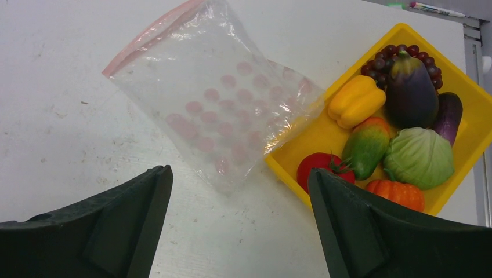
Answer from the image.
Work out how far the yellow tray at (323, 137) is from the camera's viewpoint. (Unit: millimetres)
Approximately 443 mm
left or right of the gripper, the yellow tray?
Right
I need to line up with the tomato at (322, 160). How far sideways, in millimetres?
Right: 118 mm
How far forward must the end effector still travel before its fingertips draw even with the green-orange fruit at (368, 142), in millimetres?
Approximately 164 mm
